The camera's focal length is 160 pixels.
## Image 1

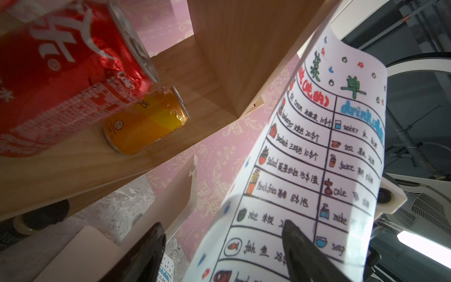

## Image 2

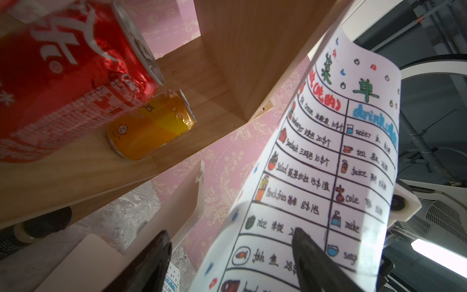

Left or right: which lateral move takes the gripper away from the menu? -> left
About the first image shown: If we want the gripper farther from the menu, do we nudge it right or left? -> left
